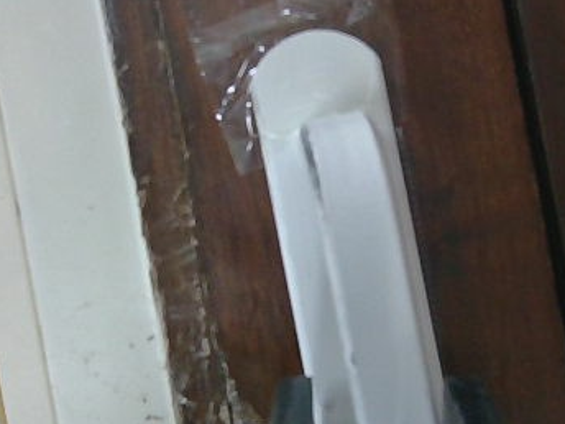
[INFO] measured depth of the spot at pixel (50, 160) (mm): 168
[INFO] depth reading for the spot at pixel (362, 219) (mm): 134
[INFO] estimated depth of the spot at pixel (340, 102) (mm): 153
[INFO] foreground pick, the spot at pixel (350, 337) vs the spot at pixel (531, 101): spot at pixel (350, 337)
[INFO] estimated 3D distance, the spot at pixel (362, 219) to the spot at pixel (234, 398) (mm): 52
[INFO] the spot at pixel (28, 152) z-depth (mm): 168
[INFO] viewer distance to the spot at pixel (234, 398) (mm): 161
